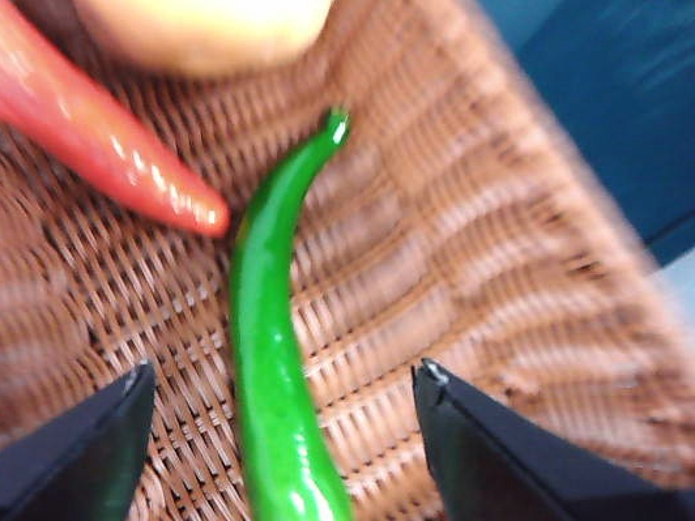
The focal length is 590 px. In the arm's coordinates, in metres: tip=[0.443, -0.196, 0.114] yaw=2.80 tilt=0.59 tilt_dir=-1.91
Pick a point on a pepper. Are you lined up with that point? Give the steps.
Pepper: pixel (280, 397)
Going straight down, the gripper lands at: (287, 387)
Error right in the image ≈ -0.002 m
Error up in the image ≈ -0.003 m
Image right, in the arm's axes = (cos(yaw), sin(yaw)) = (cos(2.80), sin(2.80)) = (-0.942, 0.335)
Image up, in the arm's axes = (-sin(yaw), cos(yaw)) = (-0.335, -0.942)
Move = error right × image right + error up × image up = -0.002 × (-0.942, 0.335) + (-0.003) × (-0.335, -0.942) = (0.003, 0.002) m
Target = tip + move = (0.443, -0.196) + (0.003, 0.002) = (0.446, -0.194) m
Length of the move = √(0.003² + 0.002²) = 0.004 m
Lined up (within 0.02 m)? 0.004 < 0.02, so yes
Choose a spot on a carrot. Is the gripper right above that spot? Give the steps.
Carrot: pixel (56, 92)
Going straight down, the gripper lands at: (287, 387)
Error right in the image ≈ -0.077 m
Error up in the image ≈ 0.098 m
Image right, in the arm's axes = (cos(yaw), sin(yaw)) = (cos(2.80), sin(2.80)) = (-0.942, 0.335)
Image up, in the arm's axes = (-sin(yaw), cos(yaw)) = (-0.335, -0.942)
Move = error right × image right + error up × image up = -0.077 × (-0.942, 0.335) + 0.098 × (-0.335, -0.942) = (0.040, -0.118) m
Target = tip + move = (0.443, -0.196) + (0.040, -0.118) = (0.483, -0.314) m
Length of the move = √(0.040² + (-0.118)²) = 0.125 m
Lined up (within 0.02 m)? 0.125 ≥ 0.02, so no
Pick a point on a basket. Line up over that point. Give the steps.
Basket: pixel (473, 340)
Going straight down, the gripper lands at: (287, 387)
Error right in the image ≈ 0.072 m
Error up in the image ≈ 0.019 m
Image right, in the arm's axes = (cos(yaw), sin(yaw)) = (cos(2.80), sin(2.80)) = (-0.942, 0.335)
Image up, in the arm's axes = (-sin(yaw), cos(yaw)) = (-0.335, -0.942)
Move = error right × image right + error up × image up = 0.072 × (-0.942, 0.335) + 0.019 × (-0.335, -0.942) = (-0.074, 0.006) m
Target = tip + move = (0.443, -0.196) + (-0.074, 0.006) = (0.369, -0.190) m
Length of the move = √((-0.074)² + 0.006²) = 0.074 m
Lined up before the move (within 0.02 m)? 0.074 ≥ 0.02, so no
